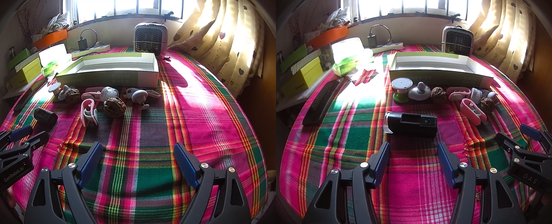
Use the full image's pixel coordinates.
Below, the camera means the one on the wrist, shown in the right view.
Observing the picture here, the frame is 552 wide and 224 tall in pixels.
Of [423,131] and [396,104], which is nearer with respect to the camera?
[423,131]

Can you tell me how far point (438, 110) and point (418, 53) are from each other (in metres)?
0.215

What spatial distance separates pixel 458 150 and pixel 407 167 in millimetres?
65

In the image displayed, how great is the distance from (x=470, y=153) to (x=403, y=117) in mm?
96

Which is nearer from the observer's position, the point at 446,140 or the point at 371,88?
the point at 446,140

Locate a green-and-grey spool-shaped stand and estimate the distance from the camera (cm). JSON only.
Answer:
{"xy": [401, 89], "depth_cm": 15.4}

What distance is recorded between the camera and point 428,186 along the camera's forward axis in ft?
0.307

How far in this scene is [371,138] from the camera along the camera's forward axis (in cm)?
13.3

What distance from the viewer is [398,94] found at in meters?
0.173

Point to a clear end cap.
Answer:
(386, 123)

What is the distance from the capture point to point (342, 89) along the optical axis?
0.714ft

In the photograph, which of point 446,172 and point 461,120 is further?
point 461,120

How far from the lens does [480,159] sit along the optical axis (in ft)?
0.358

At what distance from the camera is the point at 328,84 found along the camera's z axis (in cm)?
22.1

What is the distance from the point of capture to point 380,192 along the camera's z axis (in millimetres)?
88

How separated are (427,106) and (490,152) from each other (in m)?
0.121

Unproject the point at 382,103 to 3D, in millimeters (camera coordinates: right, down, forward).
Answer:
(-54, -25, 178)

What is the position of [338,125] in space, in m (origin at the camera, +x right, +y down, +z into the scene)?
(-0.128, 0.013, 0.146)

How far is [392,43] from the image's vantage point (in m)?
0.442
